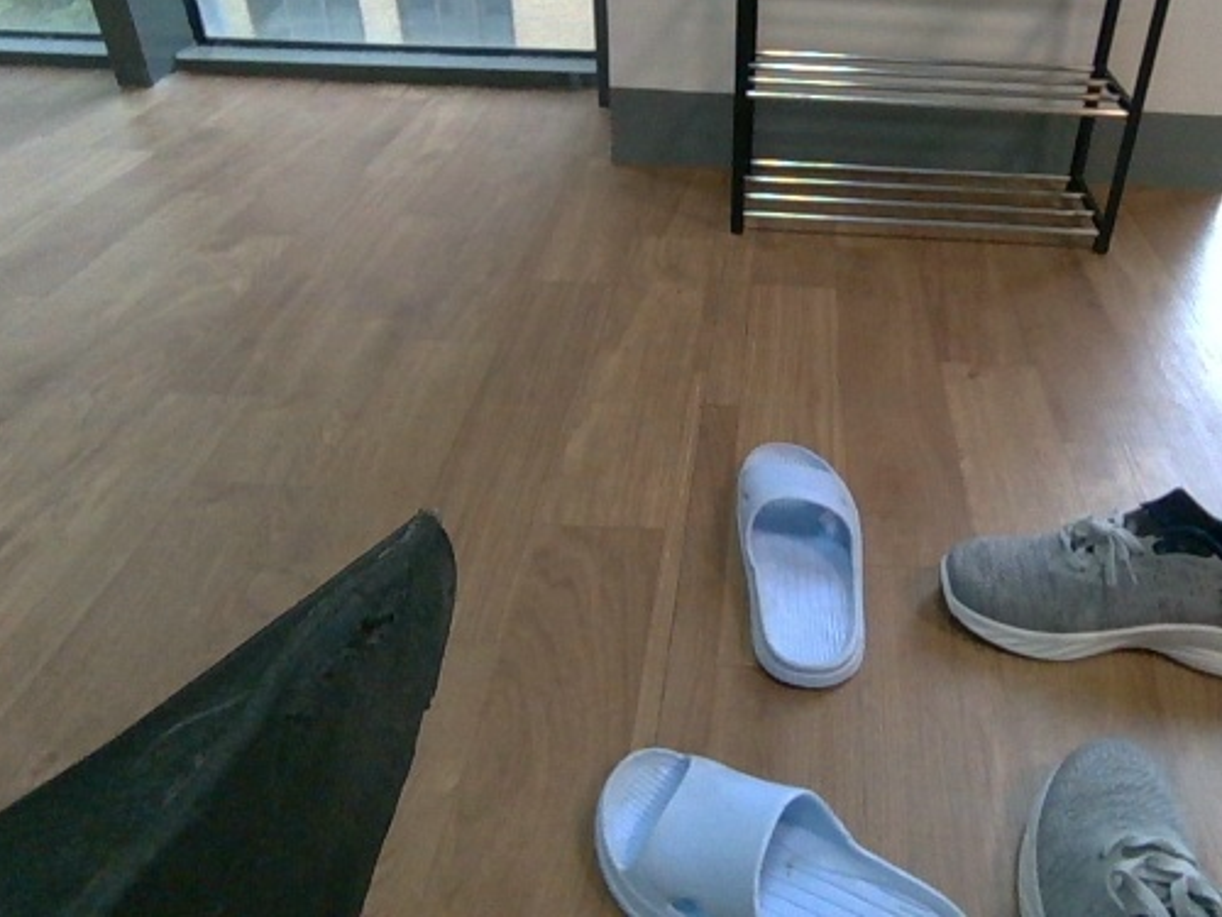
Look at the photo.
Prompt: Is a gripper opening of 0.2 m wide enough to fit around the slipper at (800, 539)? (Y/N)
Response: Y

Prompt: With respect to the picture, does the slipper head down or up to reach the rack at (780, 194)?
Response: up

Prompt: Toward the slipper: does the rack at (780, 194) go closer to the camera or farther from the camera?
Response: closer

